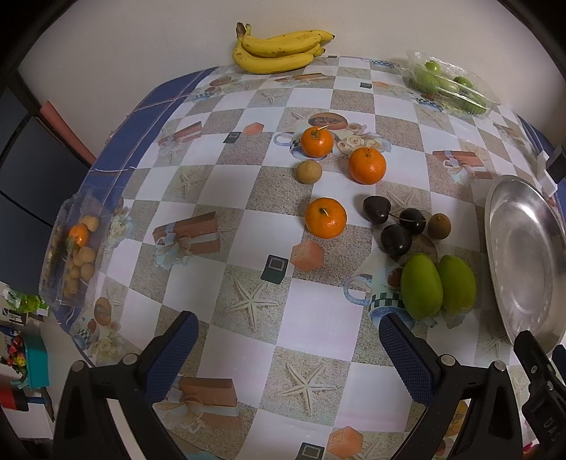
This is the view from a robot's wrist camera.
Operator: What's the spatial distance between the green fruit @ x=421, y=286 and the smaller orange @ x=317, y=141? Use inches. Digits only.
Robot: 6.9
Operator: Compute the depth of the smaller orange @ x=317, y=141 in camera coordinates. Use inches. Digits only.
Robot: 8.3
Operator: Looking at the picture, what's the actual width of the small tan fruit @ x=309, y=171? Use inches. Digits only.
Robot: 1.0
Operator: Am I right that the large orange @ x=325, y=216 is wider than 0.63in?
Robot: yes
